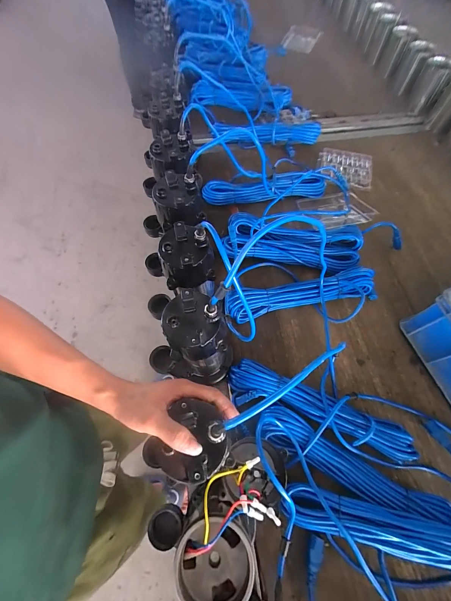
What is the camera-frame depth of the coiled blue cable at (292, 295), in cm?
60.1
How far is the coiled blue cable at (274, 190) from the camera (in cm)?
74.4
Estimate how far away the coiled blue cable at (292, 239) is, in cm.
66.7
